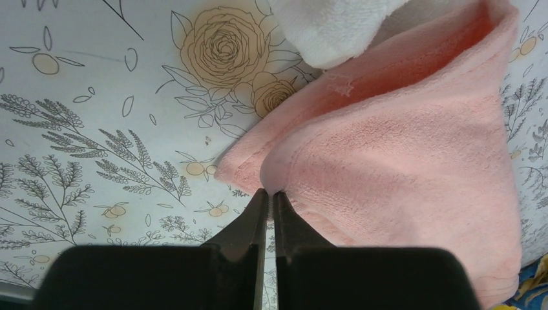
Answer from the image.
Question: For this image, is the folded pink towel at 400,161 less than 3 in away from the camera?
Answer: No.

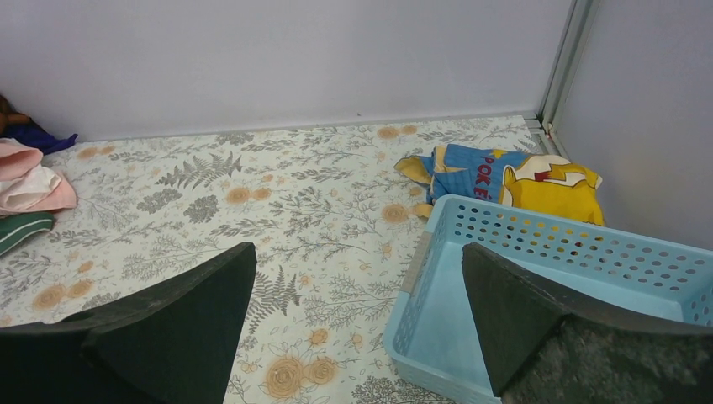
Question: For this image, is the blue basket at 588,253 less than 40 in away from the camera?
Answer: Yes.

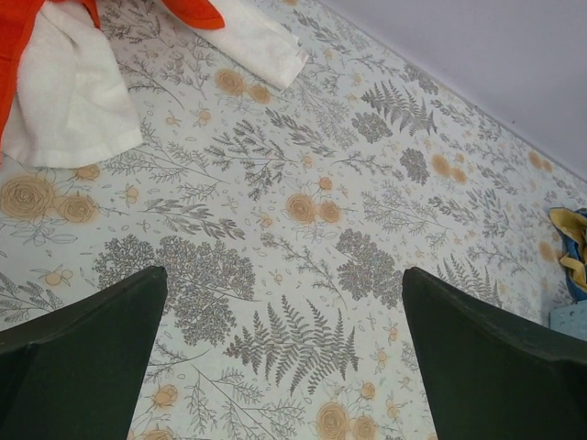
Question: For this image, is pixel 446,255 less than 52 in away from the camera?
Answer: Yes.

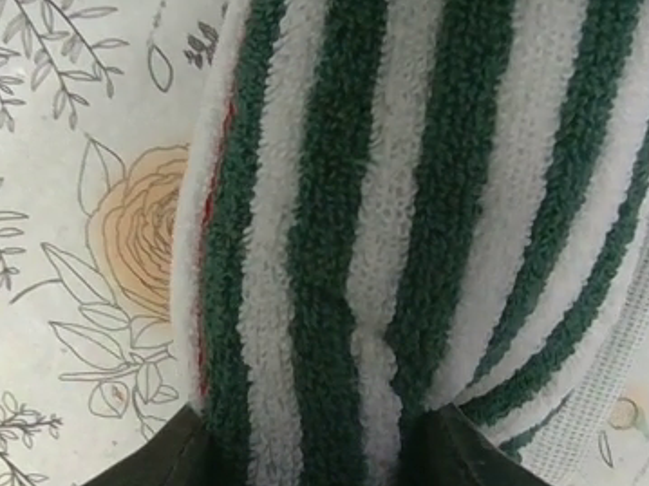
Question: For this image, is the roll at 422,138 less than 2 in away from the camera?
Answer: No.

